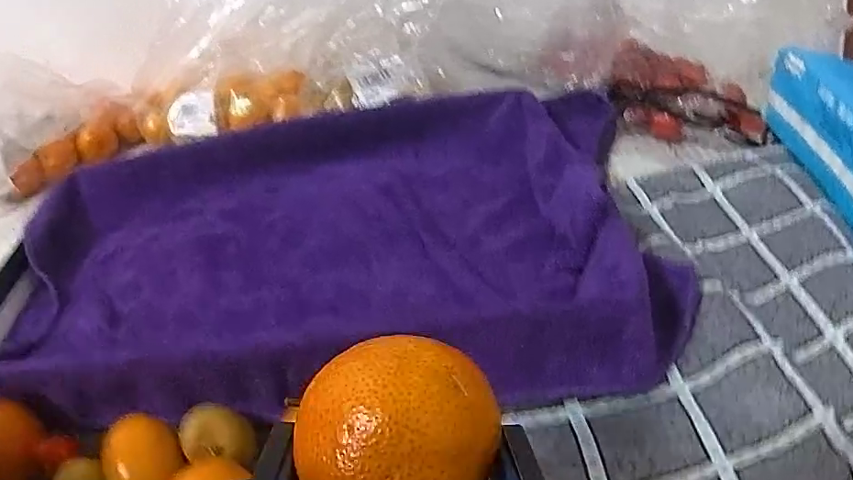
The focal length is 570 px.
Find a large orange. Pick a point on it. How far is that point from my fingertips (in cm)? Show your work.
Where the fingertips would meet: at (402, 451), depth ≈ 12.9 cm
Large orange: at (399, 418), depth ≈ 9.2 cm
Ahead = object depth - fingertip depth = 9.2 - 12.9 = -3.7 cm
Right of the fingertips ≈ -0.1 cm
Down from the fingertips ≈ -1.6 cm
Distance = √(ahead² + right² + down²) = √((-3.7)² + (-0.1)² + (-1.6)²) = 4.0 cm
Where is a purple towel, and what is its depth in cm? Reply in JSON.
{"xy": [216, 269], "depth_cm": 28.8}
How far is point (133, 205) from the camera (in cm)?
35.4
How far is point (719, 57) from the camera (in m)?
0.351
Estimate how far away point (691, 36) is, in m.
0.356
